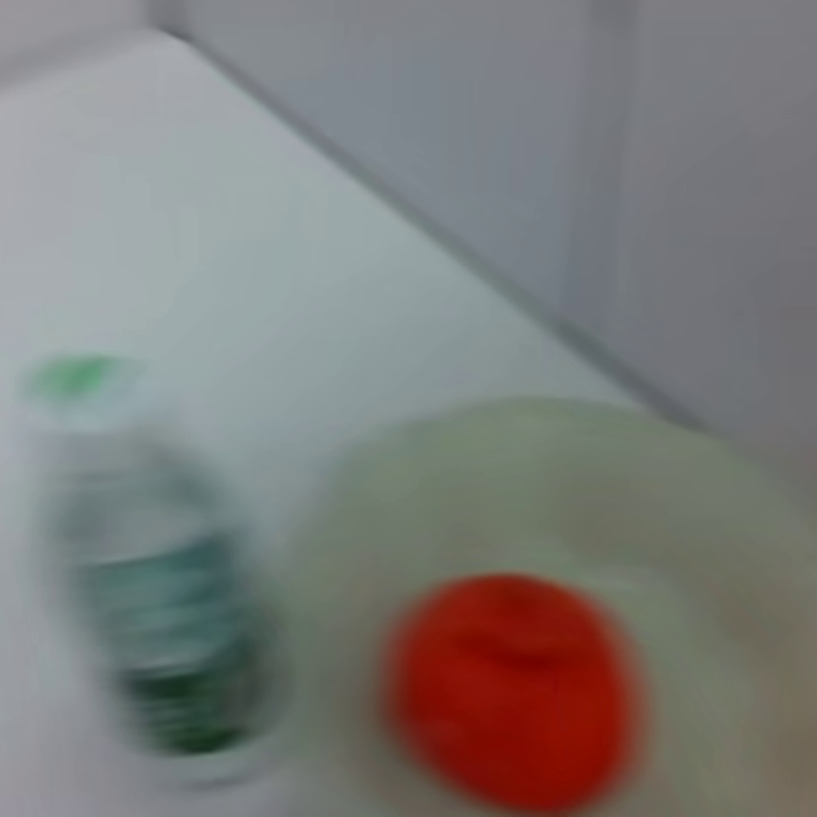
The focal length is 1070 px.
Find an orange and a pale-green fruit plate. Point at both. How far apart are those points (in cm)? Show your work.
Orange: pixel (513, 684), depth ≈ 34.4 cm
Pale-green fruit plate: pixel (752, 534), depth ≈ 39.5 cm
Offset across the image ≈ 10.4 cm
Depth offset = 39.5 - 34.4 = 5.1 cm
Distance = √(offset across the image² + depth offset²) = √(10.4² + 5.1²) = 11.6 cm
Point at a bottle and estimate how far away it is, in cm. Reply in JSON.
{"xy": [158, 624], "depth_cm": 31.7}
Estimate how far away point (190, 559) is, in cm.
31.4
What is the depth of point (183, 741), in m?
0.36
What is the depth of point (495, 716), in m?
0.34
